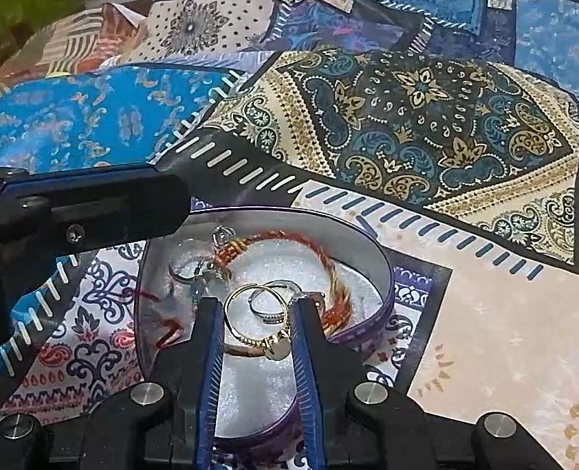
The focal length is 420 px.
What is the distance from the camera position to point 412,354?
16.8 cm

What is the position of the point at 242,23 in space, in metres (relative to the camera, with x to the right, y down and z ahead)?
(-0.058, -0.279, 0.509)

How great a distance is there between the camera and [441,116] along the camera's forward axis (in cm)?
23.7

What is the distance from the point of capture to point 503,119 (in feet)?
0.769

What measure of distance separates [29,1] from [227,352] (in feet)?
5.346

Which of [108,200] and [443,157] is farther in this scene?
[443,157]

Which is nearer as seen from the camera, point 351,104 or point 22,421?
point 22,421

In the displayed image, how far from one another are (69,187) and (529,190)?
23.0 cm

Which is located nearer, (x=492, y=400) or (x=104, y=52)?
(x=492, y=400)

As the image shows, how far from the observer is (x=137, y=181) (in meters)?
0.106

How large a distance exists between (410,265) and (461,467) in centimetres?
13.2

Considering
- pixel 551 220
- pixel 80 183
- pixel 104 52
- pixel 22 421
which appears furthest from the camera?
pixel 104 52

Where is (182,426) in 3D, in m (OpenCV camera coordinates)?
(-0.019, 0.036, 0.071)

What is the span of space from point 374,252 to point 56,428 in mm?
123

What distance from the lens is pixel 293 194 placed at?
0.219 metres

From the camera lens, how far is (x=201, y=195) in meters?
0.223

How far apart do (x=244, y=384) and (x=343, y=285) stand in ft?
0.167

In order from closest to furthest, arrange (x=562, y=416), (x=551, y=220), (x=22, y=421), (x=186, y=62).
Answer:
(x=22, y=421) → (x=562, y=416) → (x=551, y=220) → (x=186, y=62)

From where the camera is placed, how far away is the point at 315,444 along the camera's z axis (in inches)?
2.75

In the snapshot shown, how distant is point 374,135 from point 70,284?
0.608 feet

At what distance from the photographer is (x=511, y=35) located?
0.459m

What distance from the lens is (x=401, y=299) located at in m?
0.183

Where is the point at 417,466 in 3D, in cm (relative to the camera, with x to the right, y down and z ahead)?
(2.2, 3.8, 6.0)
